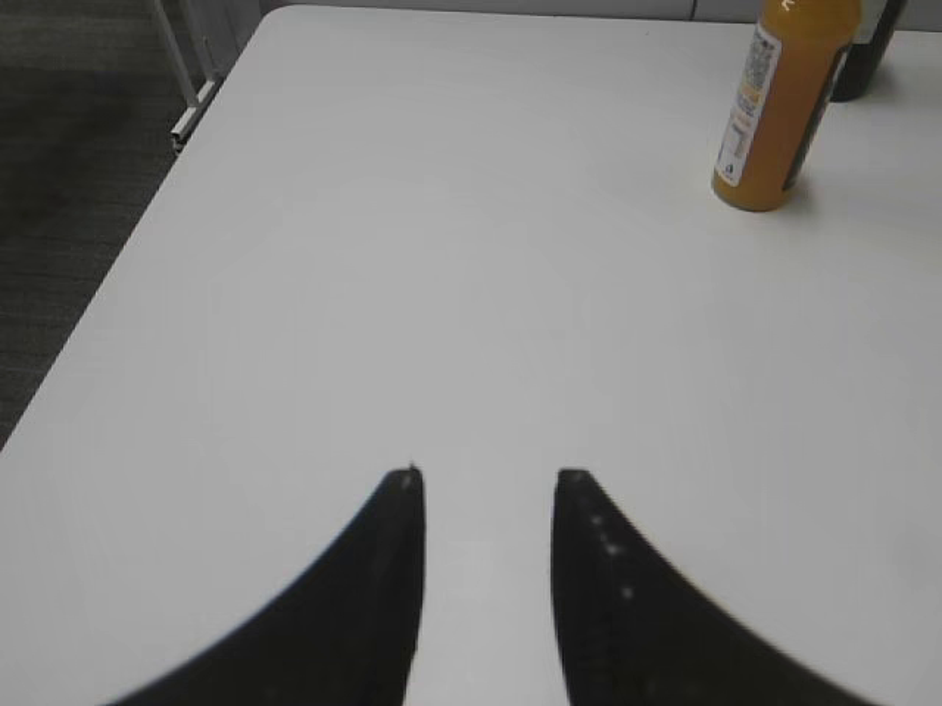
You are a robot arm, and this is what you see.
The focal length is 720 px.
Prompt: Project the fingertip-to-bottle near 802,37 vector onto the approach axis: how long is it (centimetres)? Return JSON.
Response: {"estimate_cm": 33.7}

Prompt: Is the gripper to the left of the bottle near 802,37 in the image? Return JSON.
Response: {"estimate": true}

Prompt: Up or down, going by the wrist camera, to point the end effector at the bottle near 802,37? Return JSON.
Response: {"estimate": "up"}

